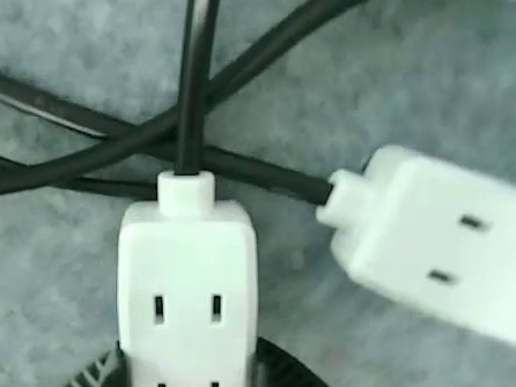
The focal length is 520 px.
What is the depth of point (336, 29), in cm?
9.8
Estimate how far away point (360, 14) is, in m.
0.097
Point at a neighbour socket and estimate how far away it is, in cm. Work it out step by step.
Location: (456, 259)
Endpoints: (423, 313), (475, 171)
Apparent span = √((475 - 423)² + (313 - 171)²) = 151 px
Physical span ≈ 2.8 cm
Distance from the camera = focal length · physical span / apparent span = 520 · 2.8 / 151 = 9.6 cm
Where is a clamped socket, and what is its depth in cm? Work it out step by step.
Location: (184, 311)
Endpoints: (117, 297), (257, 297)
Apparent span = 257 - 117 = 140 px
Physical span ≈ 2.6 cm
Distance from the camera = focal length · physical span / apparent span = 520 · 2.6 / 140 = 9.7 cm
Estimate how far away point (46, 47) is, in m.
0.099
